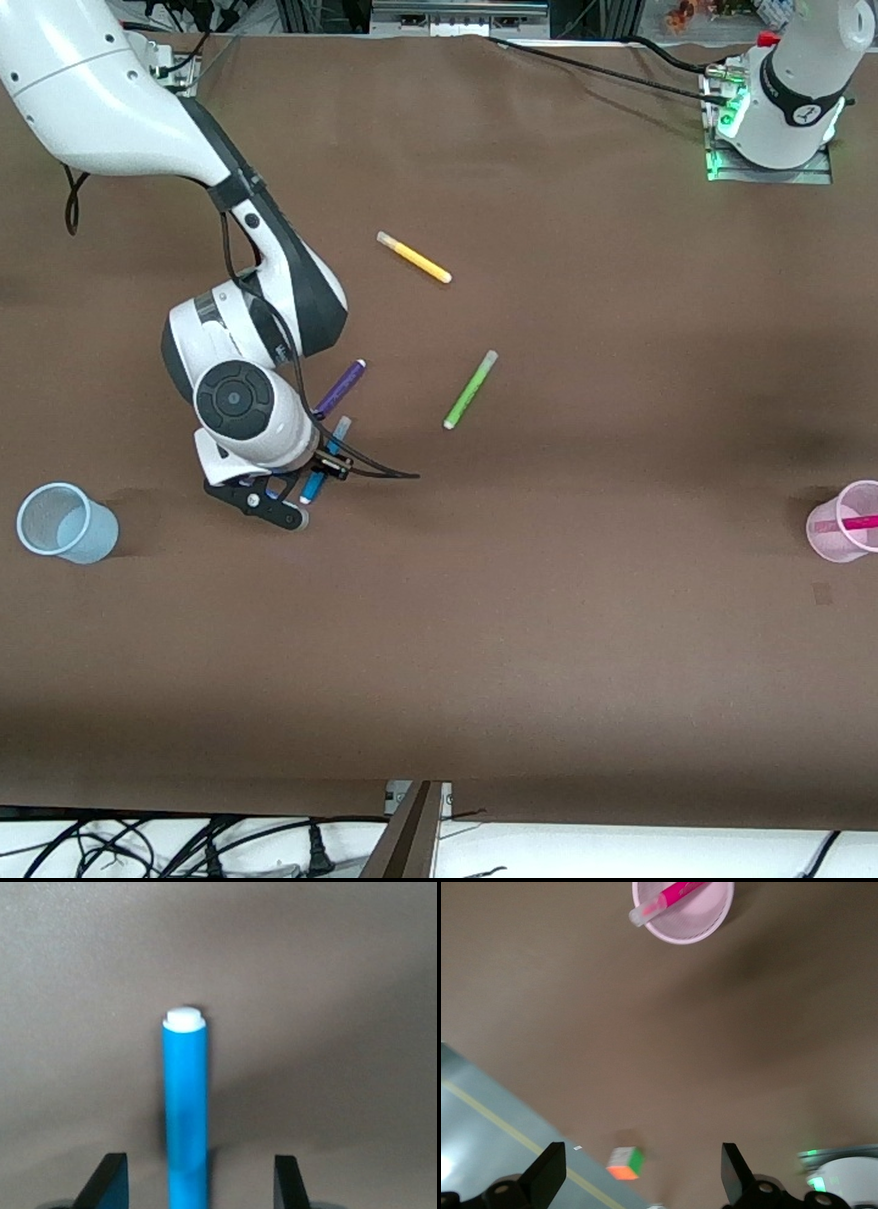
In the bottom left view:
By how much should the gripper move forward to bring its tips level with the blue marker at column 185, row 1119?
0.4 in
